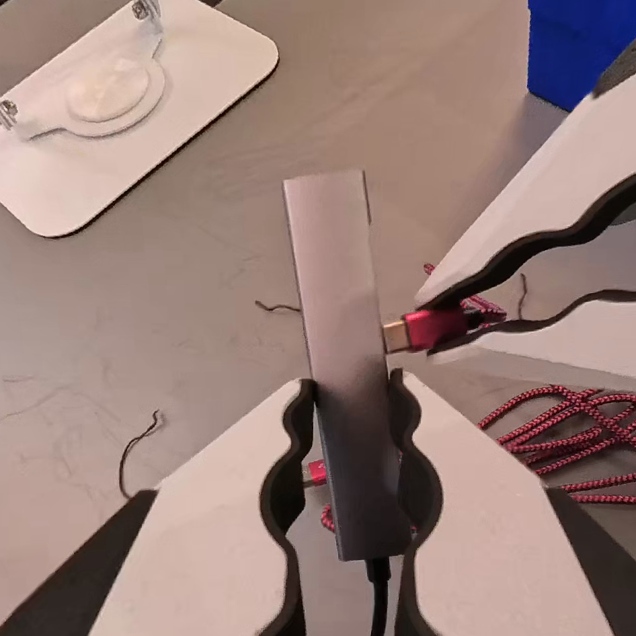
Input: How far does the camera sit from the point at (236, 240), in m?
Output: It's about 0.369 metres away.
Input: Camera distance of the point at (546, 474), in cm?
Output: Its depth is about 24.4 centimetres.
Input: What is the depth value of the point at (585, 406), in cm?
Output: Around 25.4 centimetres.
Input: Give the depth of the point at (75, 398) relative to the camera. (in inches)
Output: Close to 12.8 inches.
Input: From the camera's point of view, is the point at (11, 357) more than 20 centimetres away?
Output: Yes.
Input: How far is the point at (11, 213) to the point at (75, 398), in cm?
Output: Looks like 16.6 centimetres.
